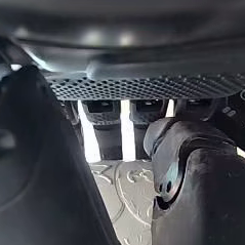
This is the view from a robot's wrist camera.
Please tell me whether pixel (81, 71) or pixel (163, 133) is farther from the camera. Pixel (163, 133).
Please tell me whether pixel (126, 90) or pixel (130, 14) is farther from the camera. Pixel (126, 90).
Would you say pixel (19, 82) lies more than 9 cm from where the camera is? no
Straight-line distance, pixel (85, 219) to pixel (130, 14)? Around 4.0 cm, point to point.
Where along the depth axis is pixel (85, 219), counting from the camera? It's about 6.2 cm away.
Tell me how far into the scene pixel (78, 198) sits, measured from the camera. That's 6.1 cm.
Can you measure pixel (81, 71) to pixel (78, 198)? Approximately 2.5 cm.
